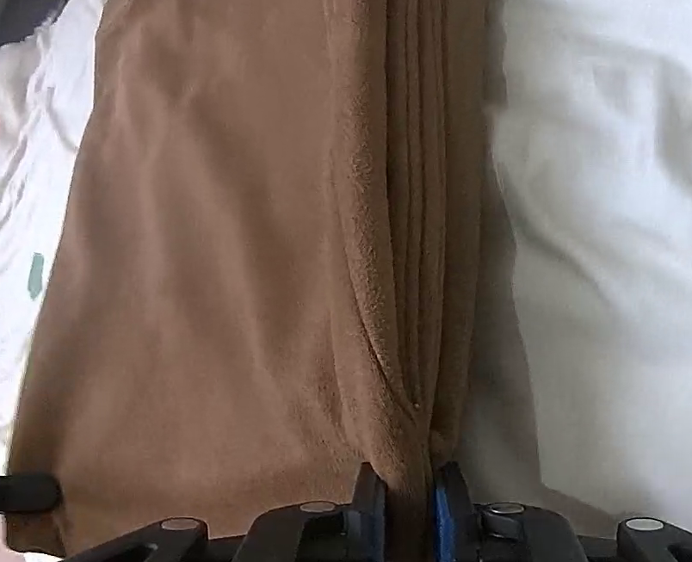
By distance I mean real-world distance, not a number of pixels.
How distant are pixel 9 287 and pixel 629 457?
1.791 ft

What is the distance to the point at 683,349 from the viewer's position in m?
0.141

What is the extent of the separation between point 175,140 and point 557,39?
14.5 cm

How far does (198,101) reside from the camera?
0.238 m

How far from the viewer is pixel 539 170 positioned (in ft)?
0.591

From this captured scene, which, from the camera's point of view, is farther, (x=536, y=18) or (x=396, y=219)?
(x=536, y=18)

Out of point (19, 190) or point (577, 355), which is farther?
point (19, 190)

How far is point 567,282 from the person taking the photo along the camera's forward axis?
167 mm

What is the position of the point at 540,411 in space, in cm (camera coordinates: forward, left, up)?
(16.6, -5.3, -3.5)

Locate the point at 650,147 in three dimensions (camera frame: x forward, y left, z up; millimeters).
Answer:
(157, -82, 38)

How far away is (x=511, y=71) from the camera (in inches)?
7.65

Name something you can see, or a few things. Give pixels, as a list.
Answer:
- garment (213,194)

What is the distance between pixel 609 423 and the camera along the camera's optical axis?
0.151 meters

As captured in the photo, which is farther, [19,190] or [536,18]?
[19,190]

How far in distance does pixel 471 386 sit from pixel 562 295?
0.038 m

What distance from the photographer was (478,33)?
195 millimetres

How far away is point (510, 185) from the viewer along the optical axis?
18.6 centimetres

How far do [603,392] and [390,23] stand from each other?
110 mm
